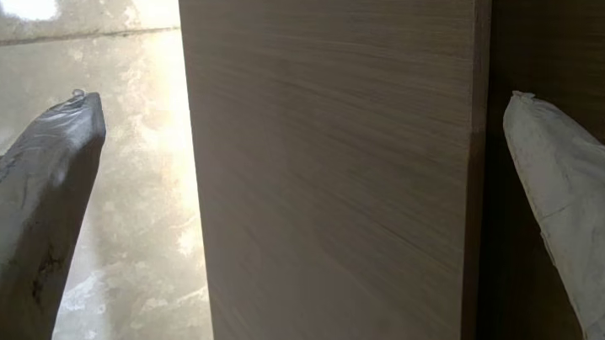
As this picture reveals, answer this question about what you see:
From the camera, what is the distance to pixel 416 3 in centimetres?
14.6

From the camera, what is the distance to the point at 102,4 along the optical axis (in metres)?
0.53

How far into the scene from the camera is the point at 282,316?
0.913ft

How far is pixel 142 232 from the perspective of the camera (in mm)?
609

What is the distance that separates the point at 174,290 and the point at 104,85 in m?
0.26

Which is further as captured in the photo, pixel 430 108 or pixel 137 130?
pixel 137 130

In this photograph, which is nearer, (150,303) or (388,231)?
(388,231)

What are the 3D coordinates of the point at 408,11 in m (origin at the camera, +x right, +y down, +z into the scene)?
(0.029, -0.044, 0.150)

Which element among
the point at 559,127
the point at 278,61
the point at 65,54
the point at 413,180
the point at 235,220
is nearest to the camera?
the point at 559,127

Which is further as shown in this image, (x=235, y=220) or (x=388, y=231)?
(x=235, y=220)

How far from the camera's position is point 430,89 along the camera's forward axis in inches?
5.83

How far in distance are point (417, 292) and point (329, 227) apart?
0.05m

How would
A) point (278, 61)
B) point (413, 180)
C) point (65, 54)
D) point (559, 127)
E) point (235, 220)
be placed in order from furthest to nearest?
1. point (65, 54)
2. point (235, 220)
3. point (278, 61)
4. point (413, 180)
5. point (559, 127)

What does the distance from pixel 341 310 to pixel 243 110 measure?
111 millimetres

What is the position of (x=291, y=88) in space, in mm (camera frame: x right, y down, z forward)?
(-5, -33, 220)

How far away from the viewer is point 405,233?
0.17 m

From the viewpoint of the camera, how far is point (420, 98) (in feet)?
0.50

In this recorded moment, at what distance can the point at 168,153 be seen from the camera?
1.974ft

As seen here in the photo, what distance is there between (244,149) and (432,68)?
15.0 centimetres

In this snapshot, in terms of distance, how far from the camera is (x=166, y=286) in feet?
2.10

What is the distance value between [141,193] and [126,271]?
9.2 centimetres

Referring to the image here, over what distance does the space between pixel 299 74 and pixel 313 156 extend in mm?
33

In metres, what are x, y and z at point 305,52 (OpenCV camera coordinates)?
(0.001, -0.045, 0.204)
